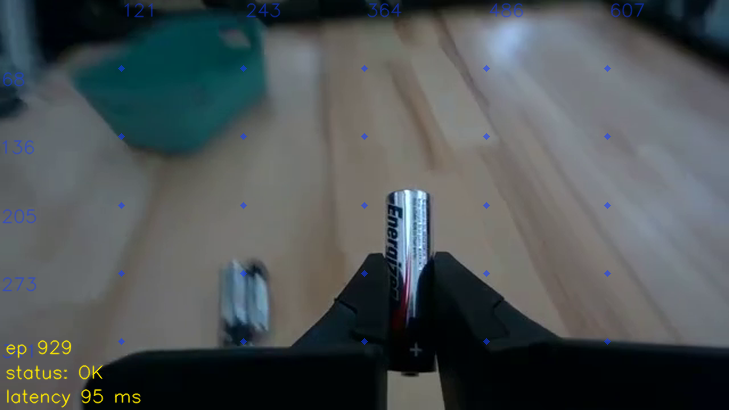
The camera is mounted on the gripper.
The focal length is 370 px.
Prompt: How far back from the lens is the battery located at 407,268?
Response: 9.9 cm

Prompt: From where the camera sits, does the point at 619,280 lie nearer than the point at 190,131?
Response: Yes

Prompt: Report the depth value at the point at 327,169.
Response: 28.5 cm

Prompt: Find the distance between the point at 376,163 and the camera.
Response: 28.6 cm

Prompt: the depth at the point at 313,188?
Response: 26.9 cm

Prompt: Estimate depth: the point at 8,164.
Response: 31.0 cm

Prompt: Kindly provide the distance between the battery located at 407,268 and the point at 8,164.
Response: 38.2 cm

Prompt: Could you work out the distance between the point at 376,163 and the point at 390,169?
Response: 1.3 cm

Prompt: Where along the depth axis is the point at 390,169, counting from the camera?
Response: 28.1 cm

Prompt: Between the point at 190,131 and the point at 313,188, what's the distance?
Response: 11.2 cm

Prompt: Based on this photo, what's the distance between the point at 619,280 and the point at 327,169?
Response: 20.1 cm

